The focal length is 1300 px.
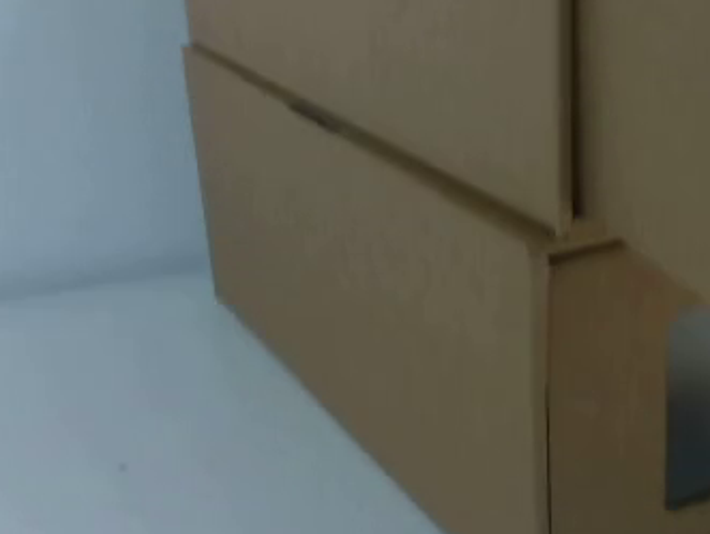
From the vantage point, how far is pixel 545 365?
12.96 inches

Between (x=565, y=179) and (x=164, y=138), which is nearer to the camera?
(x=565, y=179)

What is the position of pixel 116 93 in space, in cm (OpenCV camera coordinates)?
(-10.6, -7.7, 59.3)

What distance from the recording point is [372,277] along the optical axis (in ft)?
1.364

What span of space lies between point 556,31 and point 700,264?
64 mm

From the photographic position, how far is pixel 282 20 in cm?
45.0

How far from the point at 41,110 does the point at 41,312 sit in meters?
0.090

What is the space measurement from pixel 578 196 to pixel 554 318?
1.24 inches

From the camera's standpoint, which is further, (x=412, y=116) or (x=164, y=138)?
(x=164, y=138)

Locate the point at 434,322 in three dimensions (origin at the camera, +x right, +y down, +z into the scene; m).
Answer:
(0.023, 0.016, 0.379)

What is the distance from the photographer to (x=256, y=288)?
0.528m

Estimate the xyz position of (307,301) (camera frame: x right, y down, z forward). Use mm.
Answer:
(-17, 13, 477)

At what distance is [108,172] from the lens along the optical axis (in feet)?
1.986

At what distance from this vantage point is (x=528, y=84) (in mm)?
313

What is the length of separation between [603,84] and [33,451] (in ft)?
0.902

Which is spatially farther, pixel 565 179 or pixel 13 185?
pixel 13 185

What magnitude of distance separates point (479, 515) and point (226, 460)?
0.384ft

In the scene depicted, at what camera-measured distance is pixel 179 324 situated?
577 millimetres

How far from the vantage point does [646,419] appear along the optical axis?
0.352 meters

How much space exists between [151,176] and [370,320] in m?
0.221

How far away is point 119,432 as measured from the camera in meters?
0.490
